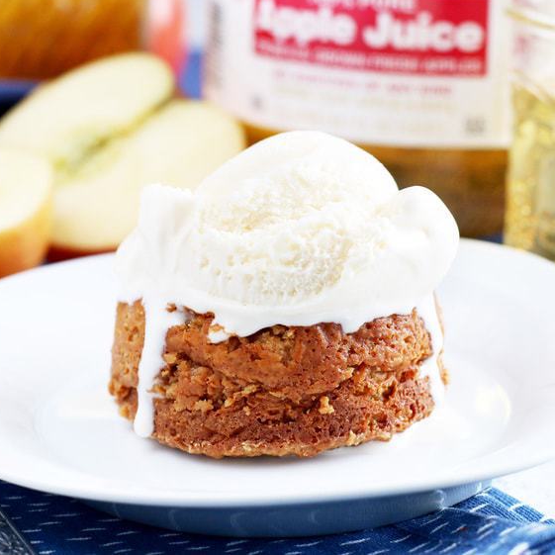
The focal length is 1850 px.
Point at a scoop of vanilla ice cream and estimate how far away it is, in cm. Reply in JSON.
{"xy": [290, 238], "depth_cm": 40.1}
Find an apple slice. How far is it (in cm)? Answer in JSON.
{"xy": [136, 167], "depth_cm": 55.9}
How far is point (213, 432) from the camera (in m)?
0.405
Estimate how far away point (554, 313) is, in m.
0.445
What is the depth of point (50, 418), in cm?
42.1
